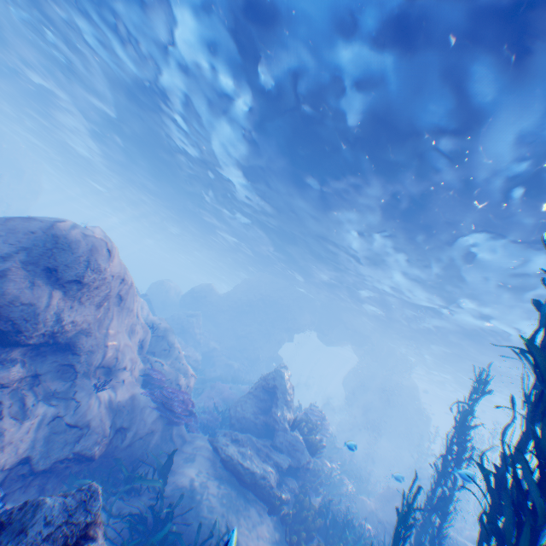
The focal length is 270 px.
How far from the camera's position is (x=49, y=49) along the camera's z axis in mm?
13945

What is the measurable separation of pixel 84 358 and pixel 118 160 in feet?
69.1

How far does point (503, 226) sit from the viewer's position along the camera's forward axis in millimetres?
9844

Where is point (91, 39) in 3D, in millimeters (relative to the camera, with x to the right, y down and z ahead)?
(-7834, -10083, 11797)

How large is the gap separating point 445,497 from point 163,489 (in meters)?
7.66

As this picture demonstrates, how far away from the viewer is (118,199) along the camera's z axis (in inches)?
1419

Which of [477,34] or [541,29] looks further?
[477,34]

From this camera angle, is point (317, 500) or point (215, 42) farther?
point (317, 500)

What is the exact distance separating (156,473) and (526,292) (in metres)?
16.4

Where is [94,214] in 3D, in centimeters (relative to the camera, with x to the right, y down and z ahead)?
(-3975, -1300, 6072)

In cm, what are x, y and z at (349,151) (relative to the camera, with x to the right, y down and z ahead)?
(287, -457, 1027)

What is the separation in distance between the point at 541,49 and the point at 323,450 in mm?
19373

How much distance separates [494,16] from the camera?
18.0 feet

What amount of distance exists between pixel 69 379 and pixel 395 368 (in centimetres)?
3315

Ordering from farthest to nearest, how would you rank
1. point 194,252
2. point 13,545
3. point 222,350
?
1. point 194,252
2. point 222,350
3. point 13,545

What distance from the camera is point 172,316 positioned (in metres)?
24.9

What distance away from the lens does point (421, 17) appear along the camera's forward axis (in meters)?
6.03

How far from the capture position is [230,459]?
8820mm

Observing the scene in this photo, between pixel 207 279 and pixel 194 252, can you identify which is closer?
pixel 194 252

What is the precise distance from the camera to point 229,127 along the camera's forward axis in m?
12.4

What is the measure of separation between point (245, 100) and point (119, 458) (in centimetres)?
1257

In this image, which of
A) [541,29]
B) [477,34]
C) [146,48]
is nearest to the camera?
[541,29]

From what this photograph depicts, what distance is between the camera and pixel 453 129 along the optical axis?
7.76m
